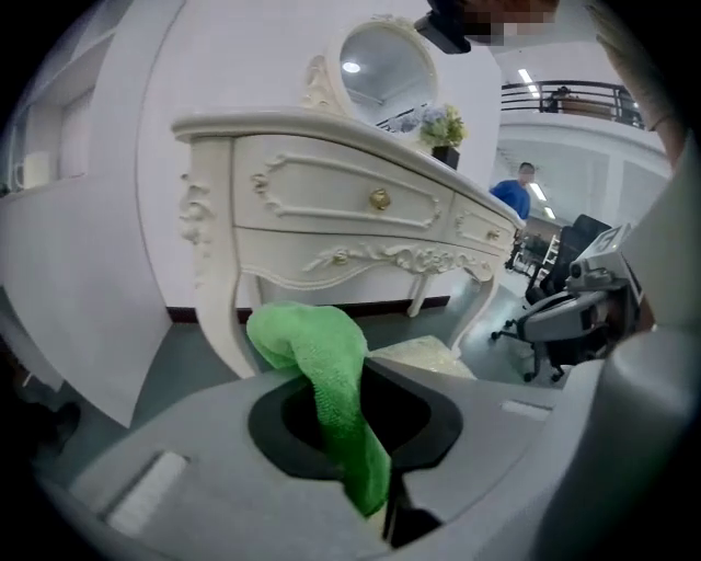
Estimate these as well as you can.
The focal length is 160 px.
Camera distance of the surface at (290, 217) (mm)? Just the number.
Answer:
204
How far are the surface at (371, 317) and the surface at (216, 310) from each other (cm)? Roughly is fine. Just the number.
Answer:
92
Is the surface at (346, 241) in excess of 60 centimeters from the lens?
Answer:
no
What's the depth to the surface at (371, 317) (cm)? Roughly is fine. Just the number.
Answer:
106
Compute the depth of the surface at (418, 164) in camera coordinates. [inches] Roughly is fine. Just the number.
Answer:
9
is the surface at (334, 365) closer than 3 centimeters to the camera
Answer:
no
